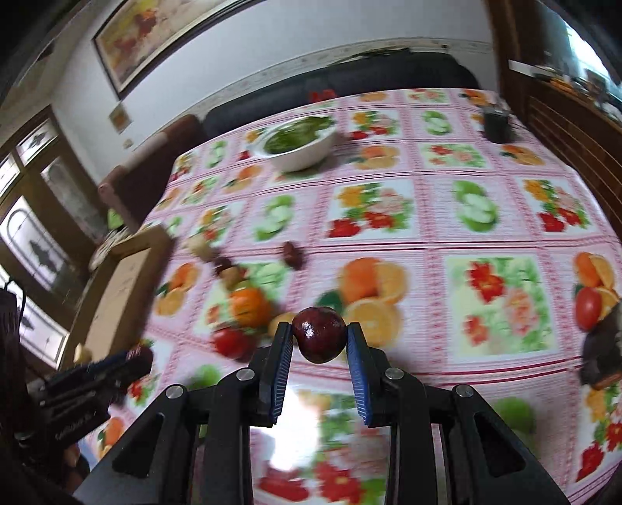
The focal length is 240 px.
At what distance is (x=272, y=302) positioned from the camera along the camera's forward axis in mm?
222

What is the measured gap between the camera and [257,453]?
134 mm

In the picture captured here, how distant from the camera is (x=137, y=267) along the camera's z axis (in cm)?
35.0

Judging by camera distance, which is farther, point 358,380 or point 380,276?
point 380,276

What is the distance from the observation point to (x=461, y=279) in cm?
17.5

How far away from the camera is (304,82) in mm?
1117

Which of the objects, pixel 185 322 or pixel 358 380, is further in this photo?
pixel 185 322

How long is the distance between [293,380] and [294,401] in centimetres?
1.7

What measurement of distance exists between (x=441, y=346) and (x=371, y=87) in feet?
4.572

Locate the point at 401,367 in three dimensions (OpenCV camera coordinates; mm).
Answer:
(59, 70, 151)

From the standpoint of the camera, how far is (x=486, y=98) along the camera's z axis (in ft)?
1.101

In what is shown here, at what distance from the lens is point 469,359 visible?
135 mm

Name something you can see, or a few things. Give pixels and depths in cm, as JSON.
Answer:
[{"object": "dark red plum", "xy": [319, 334], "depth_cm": 11.4}]

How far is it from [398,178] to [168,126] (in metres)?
1.847

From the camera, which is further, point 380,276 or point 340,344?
point 380,276

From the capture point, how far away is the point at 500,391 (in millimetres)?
111

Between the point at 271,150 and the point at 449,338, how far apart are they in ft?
1.196

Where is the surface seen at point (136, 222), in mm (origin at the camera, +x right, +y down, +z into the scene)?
(-1102, -278, 1132)
